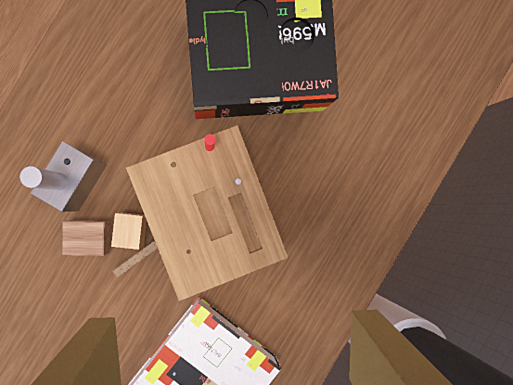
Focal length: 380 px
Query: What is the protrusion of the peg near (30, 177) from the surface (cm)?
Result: 6.3 cm
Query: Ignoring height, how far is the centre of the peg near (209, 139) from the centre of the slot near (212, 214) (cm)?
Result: 7.1 cm
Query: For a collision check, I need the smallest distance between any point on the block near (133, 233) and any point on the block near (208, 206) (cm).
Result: 0.8 cm
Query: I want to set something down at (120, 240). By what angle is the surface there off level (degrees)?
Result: 0 degrees
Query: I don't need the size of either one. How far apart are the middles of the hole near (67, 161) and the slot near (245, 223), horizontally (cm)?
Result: 20.0 cm
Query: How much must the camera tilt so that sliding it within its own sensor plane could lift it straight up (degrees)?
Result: 82 degrees
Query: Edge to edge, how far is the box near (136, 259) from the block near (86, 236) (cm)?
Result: 2.0 cm
